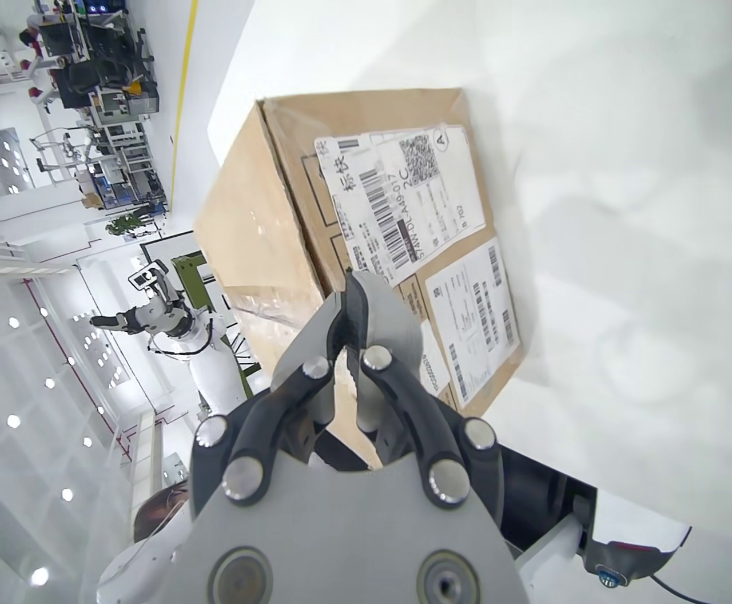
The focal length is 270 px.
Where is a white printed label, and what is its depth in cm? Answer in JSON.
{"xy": [405, 195], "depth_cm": 16.3}
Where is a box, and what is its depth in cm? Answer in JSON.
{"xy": [309, 195], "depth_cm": 12.9}
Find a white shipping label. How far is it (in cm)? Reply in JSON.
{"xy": [469, 294], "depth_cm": 20.1}
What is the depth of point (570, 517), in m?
0.54
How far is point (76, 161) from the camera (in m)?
3.92
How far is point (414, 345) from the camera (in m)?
0.10
